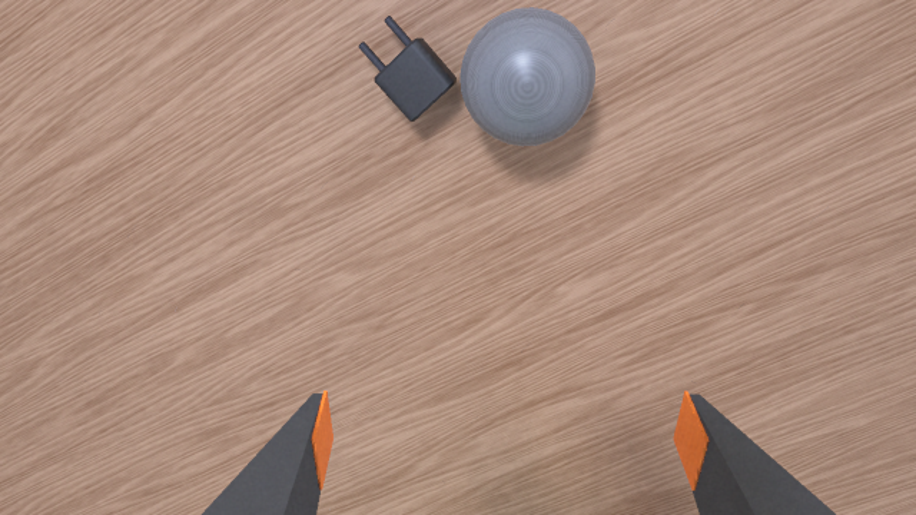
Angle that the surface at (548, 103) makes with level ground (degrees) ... 23
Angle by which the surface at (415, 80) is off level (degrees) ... 0
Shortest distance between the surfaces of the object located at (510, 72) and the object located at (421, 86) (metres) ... 0.007
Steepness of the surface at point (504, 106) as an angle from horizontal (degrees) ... 25
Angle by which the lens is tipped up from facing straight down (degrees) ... 22
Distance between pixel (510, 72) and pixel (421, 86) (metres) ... 0.062
